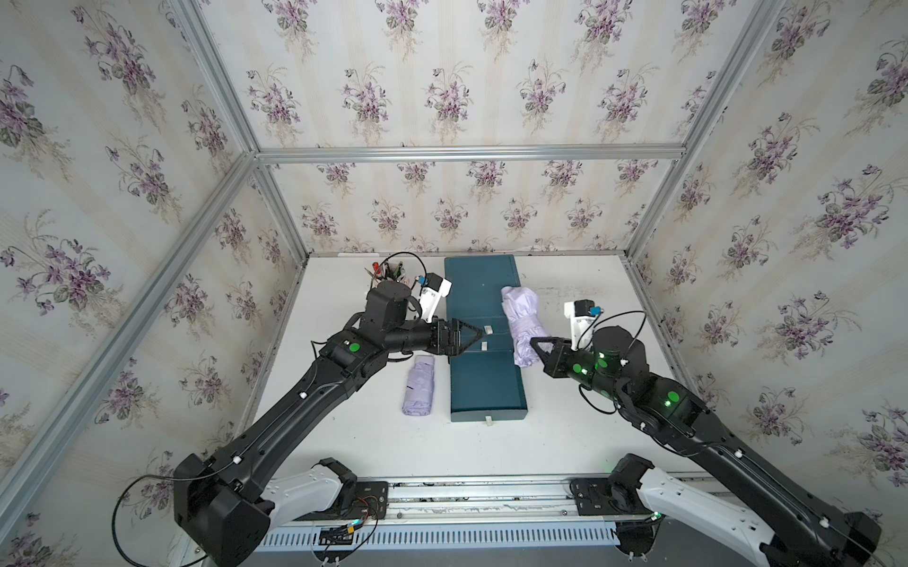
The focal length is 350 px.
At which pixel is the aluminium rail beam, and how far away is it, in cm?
(515, 500), 76.1 cm
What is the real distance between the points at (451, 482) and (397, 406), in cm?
22.1
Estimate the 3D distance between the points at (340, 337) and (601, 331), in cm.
40.6
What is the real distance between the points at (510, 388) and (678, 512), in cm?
42.5
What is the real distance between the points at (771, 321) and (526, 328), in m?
0.562
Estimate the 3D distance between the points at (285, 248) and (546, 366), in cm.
96.5
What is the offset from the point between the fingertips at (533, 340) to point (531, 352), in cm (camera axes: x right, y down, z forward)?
-0.8, 1.9, -2.1
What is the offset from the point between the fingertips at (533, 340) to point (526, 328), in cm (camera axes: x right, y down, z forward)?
-1.5, -2.6, 0.0
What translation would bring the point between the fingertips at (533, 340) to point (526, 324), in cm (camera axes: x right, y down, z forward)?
-1.2, -3.3, 0.9
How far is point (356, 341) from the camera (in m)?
0.532
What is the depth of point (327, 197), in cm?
108.9
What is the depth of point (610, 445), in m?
0.830
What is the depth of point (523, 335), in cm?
70.9
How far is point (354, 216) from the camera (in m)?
1.155
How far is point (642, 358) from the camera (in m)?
0.509
